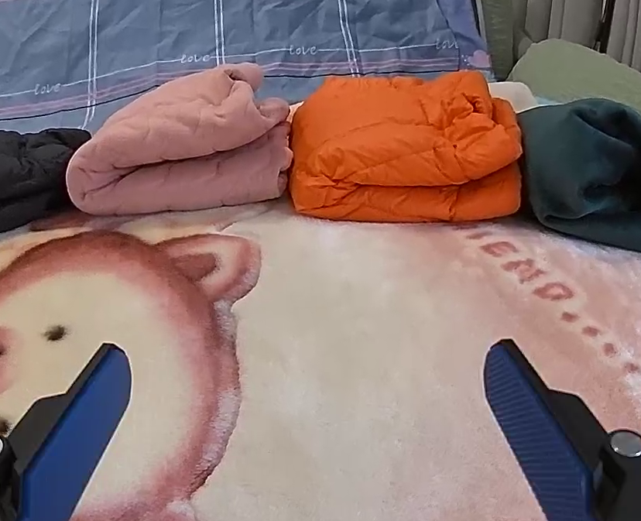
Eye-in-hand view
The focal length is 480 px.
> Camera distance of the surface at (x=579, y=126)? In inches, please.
15.1 inches.
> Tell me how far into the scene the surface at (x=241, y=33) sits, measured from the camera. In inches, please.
39.5 inches.
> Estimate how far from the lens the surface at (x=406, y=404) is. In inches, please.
11.3 inches.
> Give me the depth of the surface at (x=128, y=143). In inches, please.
16.0 inches.
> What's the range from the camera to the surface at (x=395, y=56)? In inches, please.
41.4 inches.
